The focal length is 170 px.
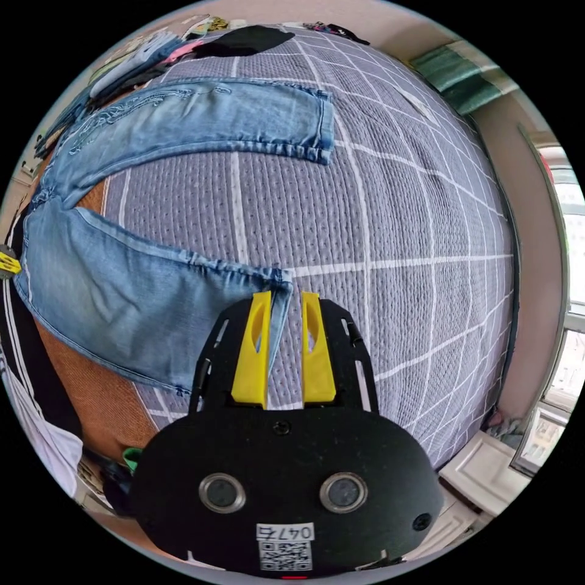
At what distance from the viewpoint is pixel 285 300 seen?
0.673ft

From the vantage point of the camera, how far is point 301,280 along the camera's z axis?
8.27 inches

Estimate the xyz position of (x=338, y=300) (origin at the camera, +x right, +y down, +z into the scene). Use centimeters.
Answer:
(6.0, 0.5, 22.3)

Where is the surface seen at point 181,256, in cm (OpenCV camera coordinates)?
(-13.4, -4.8, 17.3)

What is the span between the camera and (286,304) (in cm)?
20.6

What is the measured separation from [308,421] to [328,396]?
0.051 ft

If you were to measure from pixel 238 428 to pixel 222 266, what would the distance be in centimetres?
17.5

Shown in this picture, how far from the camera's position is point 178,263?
0.174m

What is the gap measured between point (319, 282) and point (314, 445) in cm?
18.7

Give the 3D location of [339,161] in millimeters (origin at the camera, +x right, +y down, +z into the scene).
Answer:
(67, -202, 201)

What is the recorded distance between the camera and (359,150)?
8.00 inches

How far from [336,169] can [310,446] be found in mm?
288

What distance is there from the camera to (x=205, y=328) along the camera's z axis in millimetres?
187

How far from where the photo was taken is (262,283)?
197 millimetres

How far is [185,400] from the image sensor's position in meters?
0.188

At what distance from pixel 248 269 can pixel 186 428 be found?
0.561ft

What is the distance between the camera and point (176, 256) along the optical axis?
0.171m
